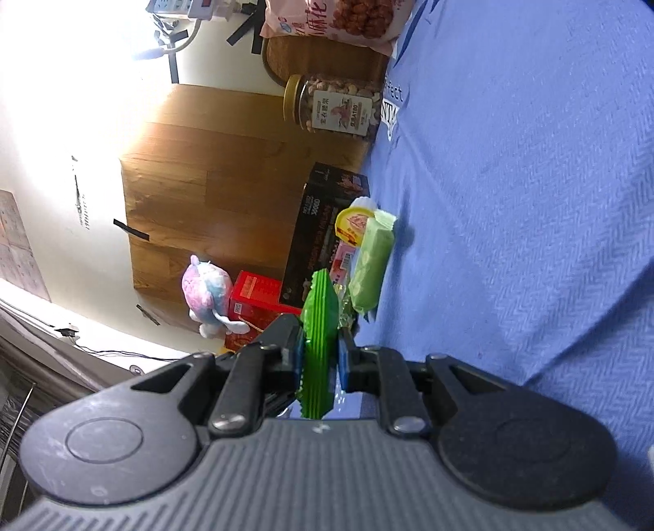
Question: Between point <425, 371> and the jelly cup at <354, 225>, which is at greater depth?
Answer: Probably the jelly cup at <354, 225>.

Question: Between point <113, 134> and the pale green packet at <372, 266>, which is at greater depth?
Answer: Probably point <113, 134>.

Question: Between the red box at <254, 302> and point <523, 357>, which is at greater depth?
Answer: Probably the red box at <254, 302>.

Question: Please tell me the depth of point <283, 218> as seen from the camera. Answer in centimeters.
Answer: Looks like 66.3 centimeters.

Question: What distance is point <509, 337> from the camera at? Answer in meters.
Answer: That's 0.096 meters.

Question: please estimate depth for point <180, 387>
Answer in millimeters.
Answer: Looks like 66 millimeters.

